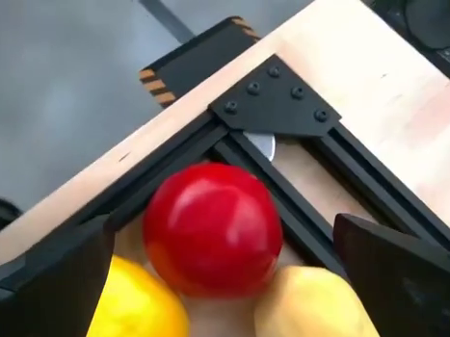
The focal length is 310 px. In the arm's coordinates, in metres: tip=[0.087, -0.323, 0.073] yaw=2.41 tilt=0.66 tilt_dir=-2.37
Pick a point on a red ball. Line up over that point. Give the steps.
Red ball: pixel (213, 229)
Spot straight below the gripper: (220, 237)
Gap right in the image ~ -0.003 m
Gap up in the image ~ 0.003 m
Image right, in the arm's axes = (cos(yaw), sin(yaw)) = (cos(2.41), sin(2.41)) = (-0.744, 0.668)
Image up, in the arm's axes = (-sin(yaw), cos(yaw)) = (-0.668, -0.744)
Move = gap right * image right + gap up * image up = -0.003 * (-0.744, 0.668) + 0.003 * (-0.668, -0.744) = (0.000, -0.004) m
New position = tip + move = (0.087, -0.323) + (0.000, -0.004) = (0.087, -0.327) m
Distance to move = sqrt(0.000**2 + (-0.004)**2) = 0.004 m
Lined up before the move (within 0.02 m)? 0.004 < 0.02, so yes
